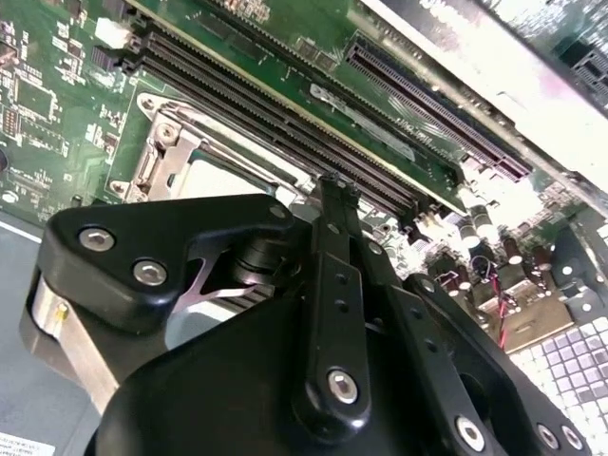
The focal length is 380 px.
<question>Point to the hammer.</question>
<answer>no hammer in view</answer>
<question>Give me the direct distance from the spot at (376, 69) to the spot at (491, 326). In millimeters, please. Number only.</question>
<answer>152</answer>
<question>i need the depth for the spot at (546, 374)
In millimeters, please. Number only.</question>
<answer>177</answer>
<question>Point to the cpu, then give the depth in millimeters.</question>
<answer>(223, 180), 174 mm</answer>
